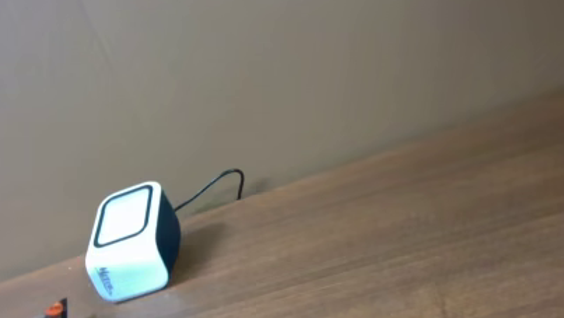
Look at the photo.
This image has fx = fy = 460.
For this image, determine the depth of point (150, 13). Measure in meters. A rough figure will do.
=> 0.58
How much distance lies between point (302, 115) and point (38, 135), point to point, in meters? A rough figure will do.
=> 0.37
Would you say point (38, 135) sits under 0.5 metres away from the camera? Yes or no?
=> no
From the camera, how far is point (302, 115), in meters? A rough figure will do.
=> 0.62
